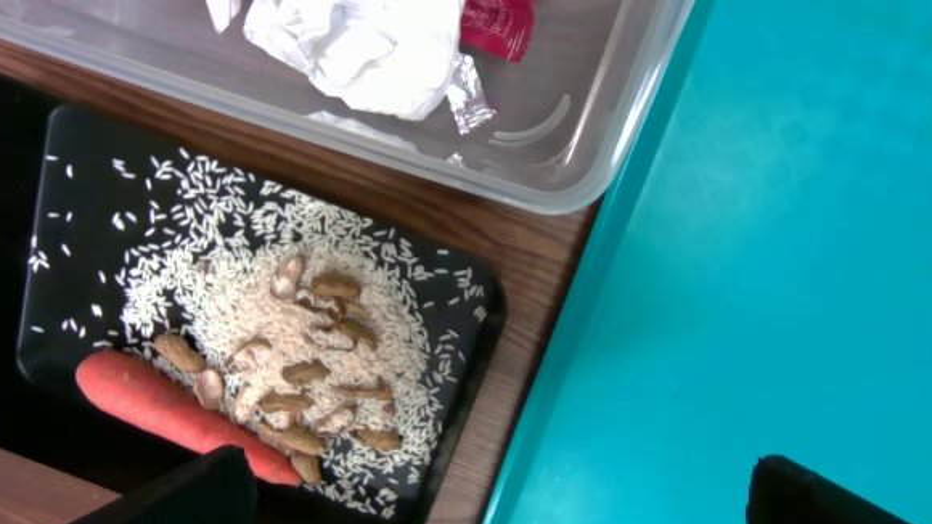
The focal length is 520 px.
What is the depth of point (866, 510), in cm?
7.1
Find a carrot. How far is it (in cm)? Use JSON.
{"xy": [124, 386], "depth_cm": 27.8}
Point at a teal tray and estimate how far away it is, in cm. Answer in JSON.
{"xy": [788, 320], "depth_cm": 25.9}
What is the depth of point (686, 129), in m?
0.244
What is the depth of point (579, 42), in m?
0.237
